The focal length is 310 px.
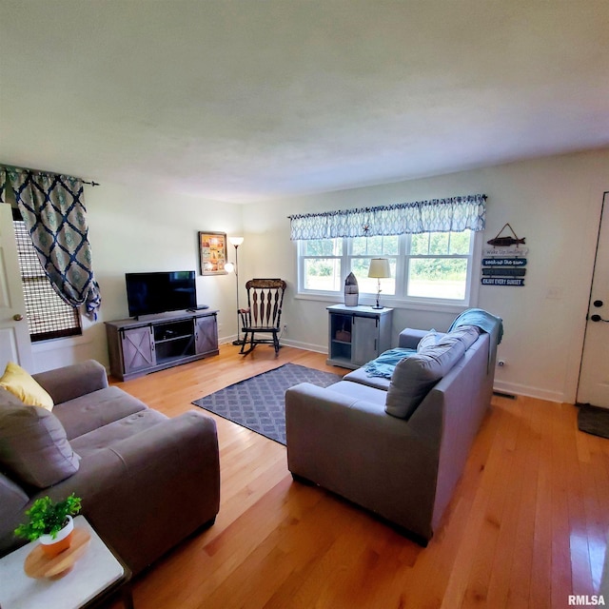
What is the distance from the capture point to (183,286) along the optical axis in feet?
14.0

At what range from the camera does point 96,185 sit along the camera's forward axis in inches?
143

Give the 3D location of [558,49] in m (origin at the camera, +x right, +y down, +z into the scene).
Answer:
(1.11, -1.12, 1.38)

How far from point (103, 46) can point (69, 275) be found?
2779 millimetres

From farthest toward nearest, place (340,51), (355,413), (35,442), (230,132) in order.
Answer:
(230,132), (355,413), (340,51), (35,442)

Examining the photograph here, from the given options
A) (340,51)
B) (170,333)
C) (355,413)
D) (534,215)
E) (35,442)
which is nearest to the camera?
(35,442)

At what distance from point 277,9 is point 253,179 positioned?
2.53 metres

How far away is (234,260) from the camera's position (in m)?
5.23

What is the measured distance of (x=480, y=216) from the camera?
323 cm

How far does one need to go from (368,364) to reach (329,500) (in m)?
1.23

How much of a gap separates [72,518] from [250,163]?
285 cm

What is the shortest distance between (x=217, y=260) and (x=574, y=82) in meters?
4.37

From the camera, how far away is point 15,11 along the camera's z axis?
3.76 ft

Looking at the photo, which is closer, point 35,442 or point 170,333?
point 35,442

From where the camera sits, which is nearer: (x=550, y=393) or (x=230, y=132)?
(x=230, y=132)

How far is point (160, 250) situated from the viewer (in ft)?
14.0

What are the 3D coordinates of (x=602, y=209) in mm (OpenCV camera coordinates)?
(2602, -826, 2734)

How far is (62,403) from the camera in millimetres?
2133

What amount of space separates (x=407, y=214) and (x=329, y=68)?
8.04ft

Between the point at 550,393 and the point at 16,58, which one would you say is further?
the point at 550,393

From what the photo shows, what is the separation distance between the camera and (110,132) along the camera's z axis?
7.43 ft

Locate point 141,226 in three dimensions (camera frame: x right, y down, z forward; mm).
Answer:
(-2116, -1006, 4066)

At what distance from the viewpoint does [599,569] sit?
57.2 inches
